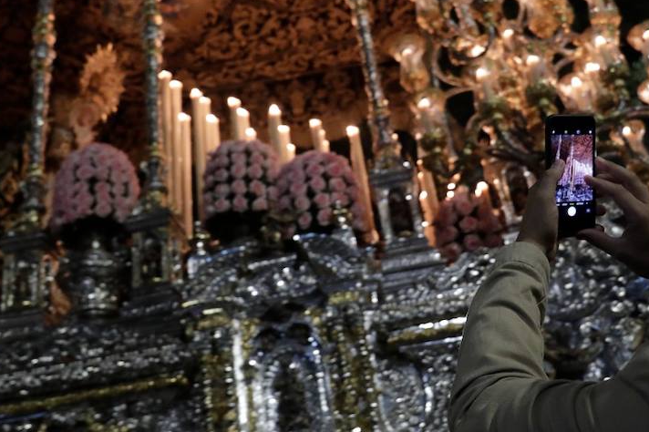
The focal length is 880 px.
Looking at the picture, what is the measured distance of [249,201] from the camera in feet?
13.5

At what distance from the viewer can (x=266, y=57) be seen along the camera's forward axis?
7.62 meters

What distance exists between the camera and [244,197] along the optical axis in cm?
412

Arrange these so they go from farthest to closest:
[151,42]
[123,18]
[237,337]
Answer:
1. [123,18]
2. [151,42]
3. [237,337]

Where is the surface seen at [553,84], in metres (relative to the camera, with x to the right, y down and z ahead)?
(1.14, -0.66, 4.33)

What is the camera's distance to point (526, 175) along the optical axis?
14.3ft

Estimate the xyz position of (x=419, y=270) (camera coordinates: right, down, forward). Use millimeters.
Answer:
(420, 237, 3885)

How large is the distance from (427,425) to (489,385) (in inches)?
96.4

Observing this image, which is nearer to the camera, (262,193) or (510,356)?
(510,356)

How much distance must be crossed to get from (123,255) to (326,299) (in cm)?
121

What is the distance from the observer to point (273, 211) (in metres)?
4.03

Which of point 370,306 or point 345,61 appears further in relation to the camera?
point 345,61

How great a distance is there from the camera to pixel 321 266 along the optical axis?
3.70m

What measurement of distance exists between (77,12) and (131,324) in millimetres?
3582

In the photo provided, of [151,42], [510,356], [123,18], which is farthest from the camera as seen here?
[123,18]

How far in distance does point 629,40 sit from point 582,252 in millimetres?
1657

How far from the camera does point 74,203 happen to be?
428 centimetres

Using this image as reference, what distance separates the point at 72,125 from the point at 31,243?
2.65 meters

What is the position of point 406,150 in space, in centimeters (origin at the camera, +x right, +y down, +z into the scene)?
(75, -60, 803)

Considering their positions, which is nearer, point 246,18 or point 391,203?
point 391,203

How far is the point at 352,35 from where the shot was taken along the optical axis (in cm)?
737

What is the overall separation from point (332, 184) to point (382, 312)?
0.75 metres

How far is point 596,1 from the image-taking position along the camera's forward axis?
15.6 feet
